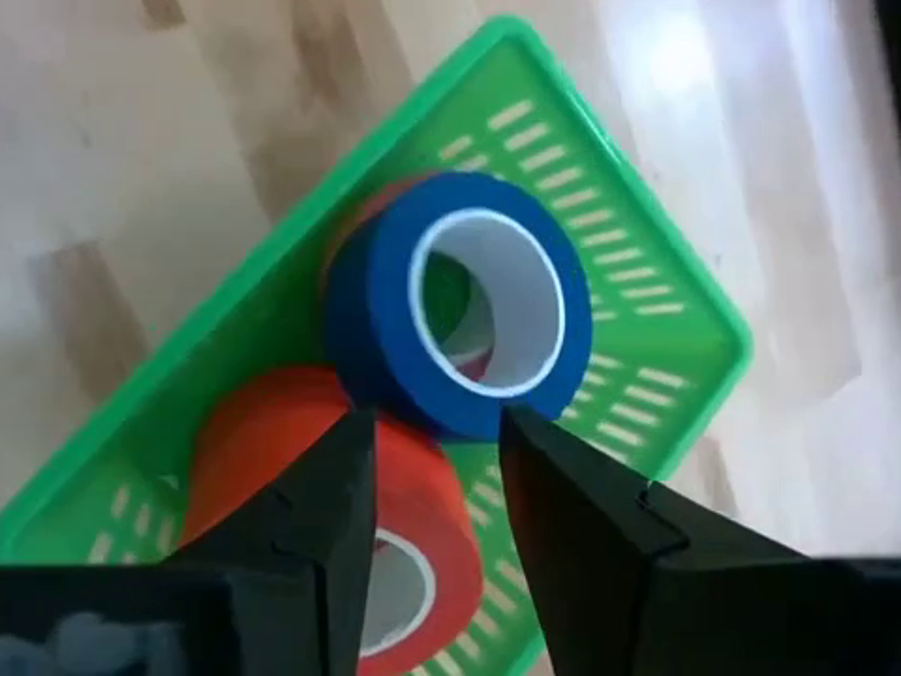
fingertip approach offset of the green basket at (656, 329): 9.3 centimetres
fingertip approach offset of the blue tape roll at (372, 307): 3.1 centimetres
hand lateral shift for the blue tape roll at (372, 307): left 1.5 centimetres
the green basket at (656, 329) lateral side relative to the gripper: right
